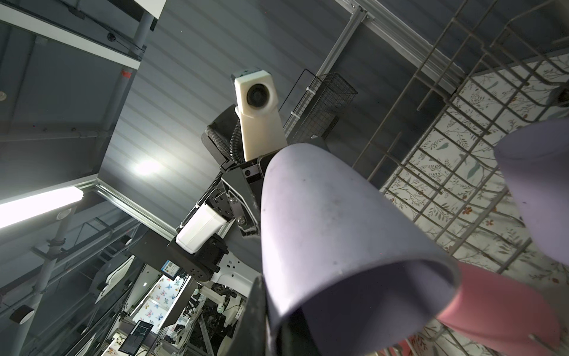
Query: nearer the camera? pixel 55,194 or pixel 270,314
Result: Pixel 270,314, it seems.
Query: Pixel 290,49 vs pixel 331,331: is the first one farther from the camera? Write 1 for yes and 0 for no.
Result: 1
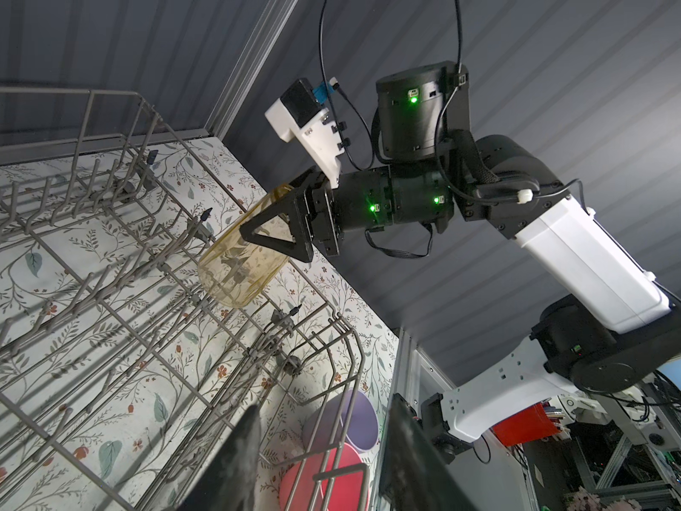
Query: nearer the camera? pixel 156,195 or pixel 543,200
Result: Pixel 543,200, it seems.
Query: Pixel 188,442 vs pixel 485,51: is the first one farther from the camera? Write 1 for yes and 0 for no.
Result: 0
